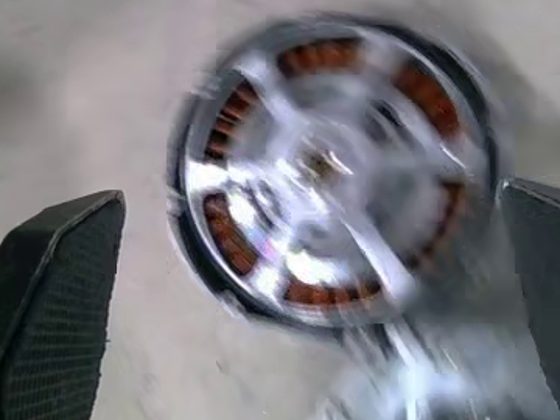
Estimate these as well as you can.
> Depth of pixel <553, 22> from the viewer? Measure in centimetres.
~18.7 cm
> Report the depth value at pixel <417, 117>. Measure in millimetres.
~162 mm
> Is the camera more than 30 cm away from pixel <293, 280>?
no
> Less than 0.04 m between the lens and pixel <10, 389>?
no
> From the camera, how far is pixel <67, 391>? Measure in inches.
~3.0 in
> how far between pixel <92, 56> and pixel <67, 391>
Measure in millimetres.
~175 mm
